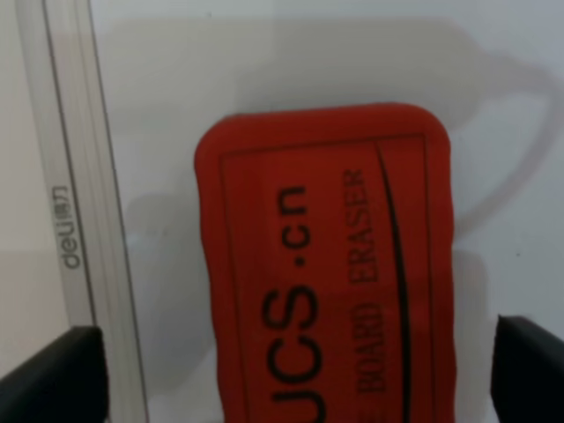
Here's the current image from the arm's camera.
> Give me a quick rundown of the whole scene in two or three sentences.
A red block with rounded corners and dark printed lettering lies on a glossy white surface, running off the bottom of the frame. To its left is a light metallic-looking strip with a small logo on it. Blurry black gripper tips show at the lower left and right edges.
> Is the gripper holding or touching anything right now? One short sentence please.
No, the gripper doesn't appear to be holding anything; its dark fingertips are open on either side of the view.
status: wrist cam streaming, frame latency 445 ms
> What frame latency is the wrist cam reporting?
445 ms
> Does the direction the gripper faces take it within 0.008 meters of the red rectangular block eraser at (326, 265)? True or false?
False
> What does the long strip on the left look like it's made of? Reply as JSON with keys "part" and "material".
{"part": "long strip on the left", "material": "metal, likely aluminum"}
